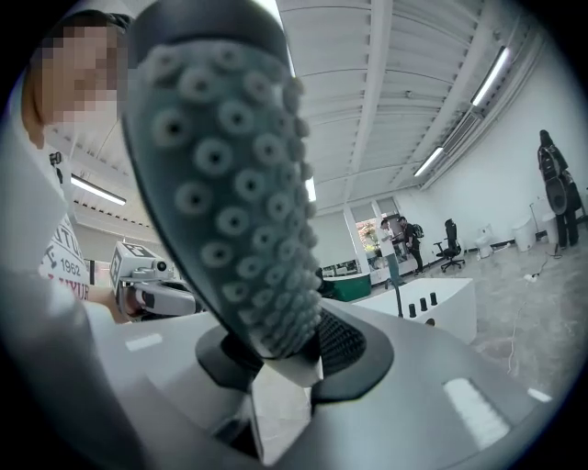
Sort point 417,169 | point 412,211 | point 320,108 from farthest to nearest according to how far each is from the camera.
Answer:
point 412,211 → point 417,169 → point 320,108

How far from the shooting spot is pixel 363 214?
163.50 inches

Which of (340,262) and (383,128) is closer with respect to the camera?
(383,128)

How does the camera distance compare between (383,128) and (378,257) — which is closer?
(383,128)

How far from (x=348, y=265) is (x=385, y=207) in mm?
2249

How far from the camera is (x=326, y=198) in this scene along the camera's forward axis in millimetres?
3967

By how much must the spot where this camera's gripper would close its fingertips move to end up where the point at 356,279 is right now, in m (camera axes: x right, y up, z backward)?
(1.384, -1.101, -2.959)

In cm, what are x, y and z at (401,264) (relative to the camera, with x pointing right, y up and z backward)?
(306.7, -99.7, -348.0)

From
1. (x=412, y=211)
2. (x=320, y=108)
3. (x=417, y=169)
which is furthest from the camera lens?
(x=412, y=211)

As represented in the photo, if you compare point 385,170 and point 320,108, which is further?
point 385,170

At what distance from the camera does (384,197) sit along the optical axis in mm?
4088

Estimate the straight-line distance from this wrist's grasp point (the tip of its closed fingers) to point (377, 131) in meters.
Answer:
2.85

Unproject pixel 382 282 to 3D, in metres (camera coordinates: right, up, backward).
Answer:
(2.418, -1.467, -3.482)

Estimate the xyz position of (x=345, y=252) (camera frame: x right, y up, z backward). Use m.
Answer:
(1.437, -0.655, -4.028)

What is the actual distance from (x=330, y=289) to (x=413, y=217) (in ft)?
11.57

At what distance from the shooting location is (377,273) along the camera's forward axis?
3603mm

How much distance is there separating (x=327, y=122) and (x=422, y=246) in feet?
14.18

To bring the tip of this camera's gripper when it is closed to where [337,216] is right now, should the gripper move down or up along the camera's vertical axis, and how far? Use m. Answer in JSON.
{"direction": "up", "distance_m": 0.530}

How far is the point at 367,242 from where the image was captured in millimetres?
3983

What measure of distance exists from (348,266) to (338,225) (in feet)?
4.29

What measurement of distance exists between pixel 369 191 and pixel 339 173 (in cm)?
173.2

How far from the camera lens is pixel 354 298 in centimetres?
301.7

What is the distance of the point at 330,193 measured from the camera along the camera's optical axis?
3713 millimetres

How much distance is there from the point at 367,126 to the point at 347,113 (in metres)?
0.33

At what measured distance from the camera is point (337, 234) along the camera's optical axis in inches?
163.48

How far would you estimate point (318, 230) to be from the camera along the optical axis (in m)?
4.25
